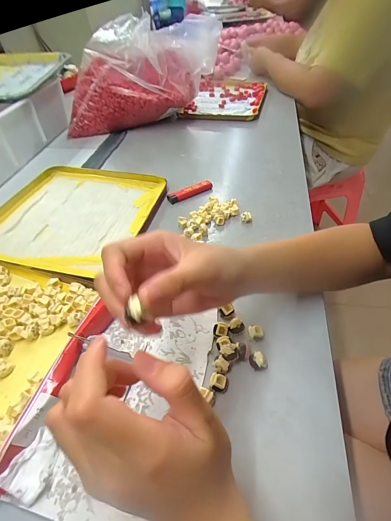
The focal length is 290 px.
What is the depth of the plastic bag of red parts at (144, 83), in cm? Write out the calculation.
Edge pixels: (78, 71), (213, 70)
True size: about 29.5 cm
Size in pixels = sqrt((213 - 78)^2 + (71 - 70)^2) = 135 px
Distance = focal length * true size / size in pixels = 290 * 29.5 / 135 = 63.4 cm
